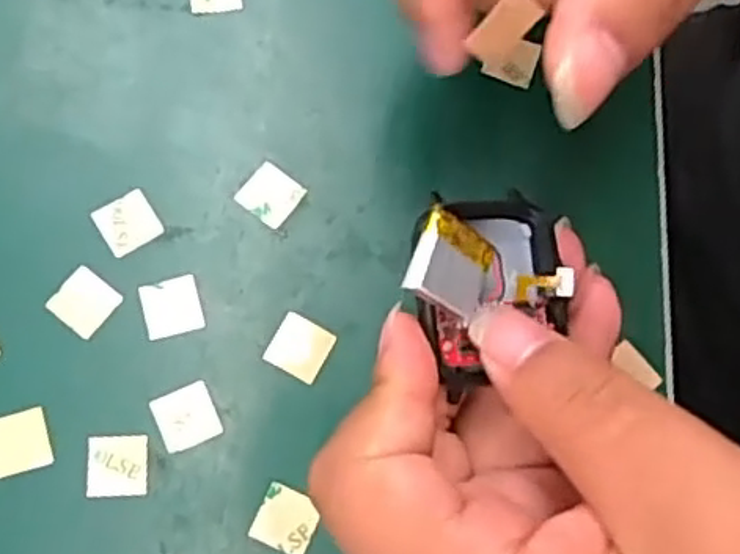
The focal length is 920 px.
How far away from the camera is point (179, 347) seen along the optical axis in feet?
0.82

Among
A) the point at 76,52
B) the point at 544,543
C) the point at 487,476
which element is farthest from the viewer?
the point at 76,52

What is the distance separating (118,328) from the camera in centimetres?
25.0

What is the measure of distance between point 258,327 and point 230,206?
0.119 feet

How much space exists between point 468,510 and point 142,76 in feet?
0.53

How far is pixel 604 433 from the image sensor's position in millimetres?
182

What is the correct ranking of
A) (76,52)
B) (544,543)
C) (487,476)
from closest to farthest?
(544,543)
(487,476)
(76,52)

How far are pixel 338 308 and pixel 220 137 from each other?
0.203 ft

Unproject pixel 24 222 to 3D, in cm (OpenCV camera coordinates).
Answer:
(-9.7, -1.5, 25.5)

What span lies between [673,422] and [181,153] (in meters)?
0.15

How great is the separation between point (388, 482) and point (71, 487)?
0.331ft

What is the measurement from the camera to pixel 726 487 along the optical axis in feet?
0.57

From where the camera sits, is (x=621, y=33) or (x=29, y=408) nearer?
(x=621, y=33)

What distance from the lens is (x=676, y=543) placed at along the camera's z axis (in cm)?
17.0

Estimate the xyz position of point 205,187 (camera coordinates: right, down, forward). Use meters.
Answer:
(-0.048, -0.026, 0.262)

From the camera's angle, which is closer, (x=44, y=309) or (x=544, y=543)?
(x=544, y=543)

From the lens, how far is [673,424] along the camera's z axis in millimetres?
184

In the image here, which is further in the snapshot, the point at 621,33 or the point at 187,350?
the point at 187,350

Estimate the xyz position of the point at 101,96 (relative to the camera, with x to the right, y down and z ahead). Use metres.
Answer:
(-0.079, -0.053, 0.266)

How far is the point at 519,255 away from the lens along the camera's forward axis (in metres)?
0.23

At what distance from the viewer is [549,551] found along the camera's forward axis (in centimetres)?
17.9

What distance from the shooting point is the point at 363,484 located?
7.19 inches

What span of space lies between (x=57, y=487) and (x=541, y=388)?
0.424ft
